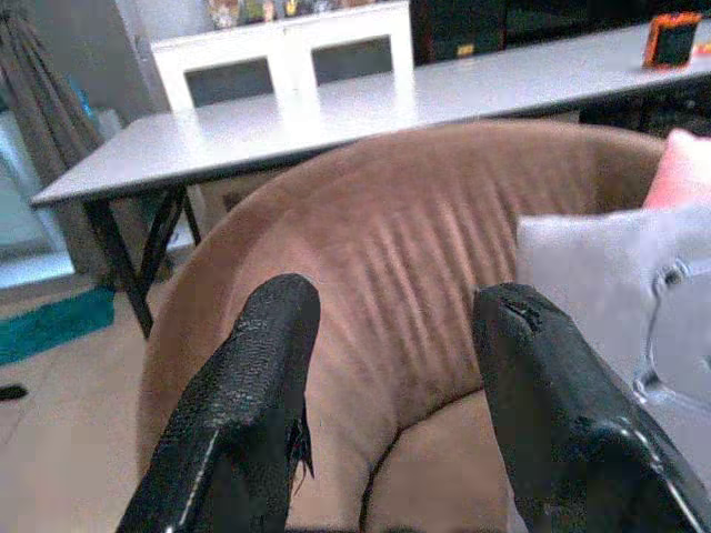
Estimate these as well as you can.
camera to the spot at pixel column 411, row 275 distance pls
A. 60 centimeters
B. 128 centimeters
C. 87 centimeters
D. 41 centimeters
A. 60 centimeters
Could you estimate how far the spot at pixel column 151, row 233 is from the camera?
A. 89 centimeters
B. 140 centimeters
A. 89 centimeters
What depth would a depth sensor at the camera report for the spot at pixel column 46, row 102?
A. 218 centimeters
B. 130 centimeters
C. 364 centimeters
B. 130 centimeters
